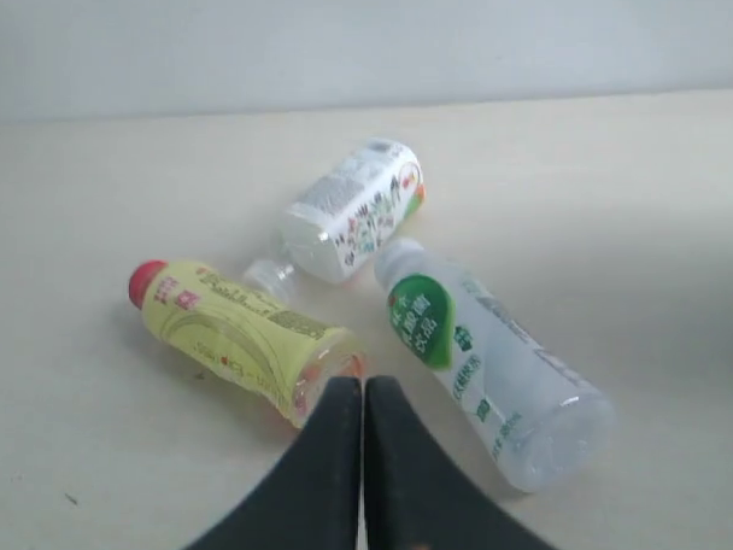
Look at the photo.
Taking the yellow bottle at column 234, row 339 as the reference, pixel column 104, row 293 is farther away by 15.5cm.
The z-distance from the camera to the white-and-green bottle at column 482, row 357 is 31.7cm.
From where the picture was taken, pixel column 652, row 306 is about 39.8cm away.
